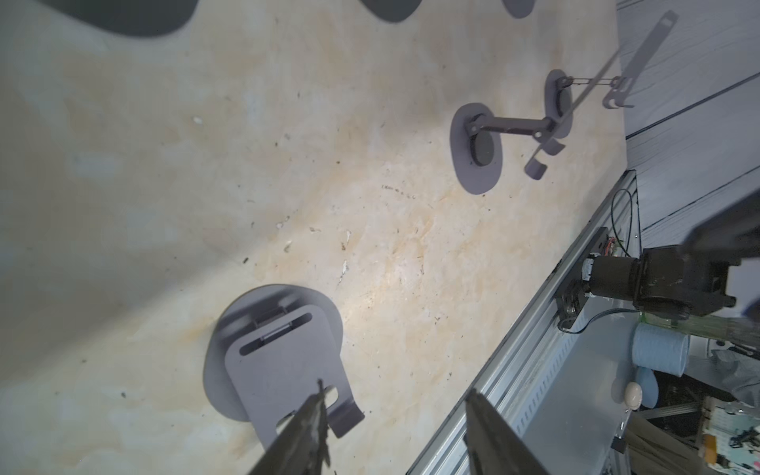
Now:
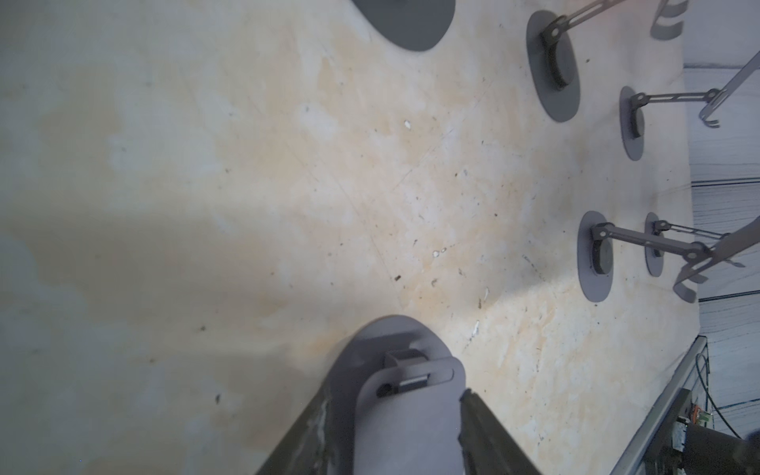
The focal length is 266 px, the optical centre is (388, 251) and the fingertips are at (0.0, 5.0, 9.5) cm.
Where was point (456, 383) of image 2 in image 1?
[318, 320]
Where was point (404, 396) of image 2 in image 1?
[270, 344]
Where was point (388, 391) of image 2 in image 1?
[254, 347]
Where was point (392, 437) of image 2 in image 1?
[268, 373]
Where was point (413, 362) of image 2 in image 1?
[272, 319]
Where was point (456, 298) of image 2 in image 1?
[315, 252]
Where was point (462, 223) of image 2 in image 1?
[299, 186]
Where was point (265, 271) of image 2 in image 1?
[113, 305]
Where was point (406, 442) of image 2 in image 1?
[282, 371]
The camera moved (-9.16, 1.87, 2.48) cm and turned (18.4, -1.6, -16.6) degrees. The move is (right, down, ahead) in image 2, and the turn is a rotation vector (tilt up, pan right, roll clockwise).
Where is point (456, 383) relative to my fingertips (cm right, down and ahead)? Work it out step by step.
In image 1: (318, 320)
Lens distortion: small
With the camera's turn undone = (318, 320) rotated by (-18.4, 1.6, 16.6) degrees = (285, 394)
Shift in x = 285 - 456 = -171 px
Pixels from centre = 285 - 388 = -103 px
Depth = (focal length * move right - pixels from centre * move ahead) / shift = (266 * (-9.16) - (-103) * 2.48) / (-171) = (-2436.56 - (-255.44)) / (-171) = -2181.12 / (-171) = 12.8 cm
Right of the camera ≈ 3.2 cm
Down from the camera ≈ 5.8 cm
Offset = (right, down, depth) - fingertips = (3.2, 5.8, 12.8) - (0.0, 5.0, 9.5) = (3.2, 0.8, 3.3) cm
Between the fingers? no
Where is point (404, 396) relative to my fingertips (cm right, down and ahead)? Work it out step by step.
In image 1: (270, 344)
Lens distortion: small
With the camera's turn undone = (270, 344) rotated by (-18.4, 1.6, 16.6) degrees = (223, 406)
Shift in x = 223 - 404 = -181 px
Pixels from centre = 223 - 388 = -165 px
Depth = (focal length * move right - pixels from centre * move ahead) / shift = (266 * (-9.16) - (-165) * 2.48) / (-181) = (-2436.56 - (-409.2)) / (-181) = -2027.36 / (-181) = 11.2 cm
Right of the camera ≈ 0.6 cm
Down from the camera ≈ 5.7 cm
Offset = (right, down, depth) - fingertips = (0.6, 5.7, 11.2) - (0.0, 5.0, 9.5) = (0.6, 0.7, 1.7) cm
Between the fingers? maybe
